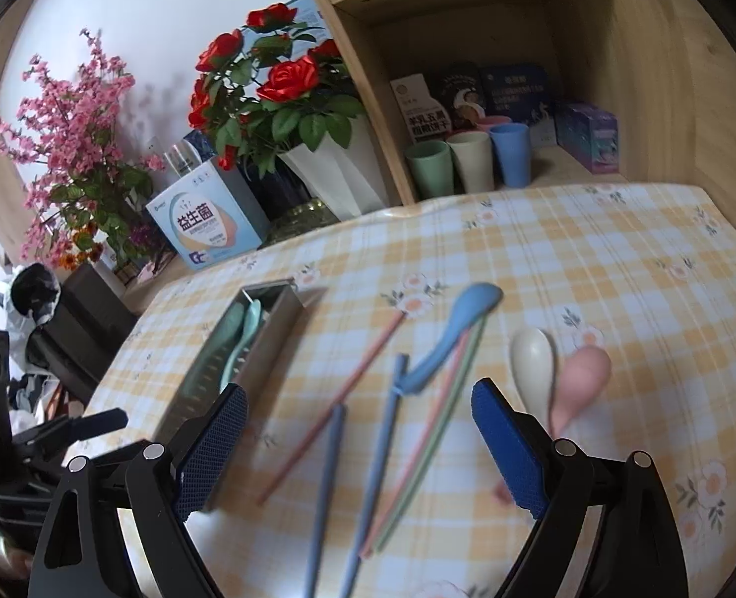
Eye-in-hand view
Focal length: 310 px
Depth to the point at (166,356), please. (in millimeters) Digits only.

426

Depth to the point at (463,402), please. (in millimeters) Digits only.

219

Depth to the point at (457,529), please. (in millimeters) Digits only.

150

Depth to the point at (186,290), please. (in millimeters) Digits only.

596

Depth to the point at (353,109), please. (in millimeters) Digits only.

328

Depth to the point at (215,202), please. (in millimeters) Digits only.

595

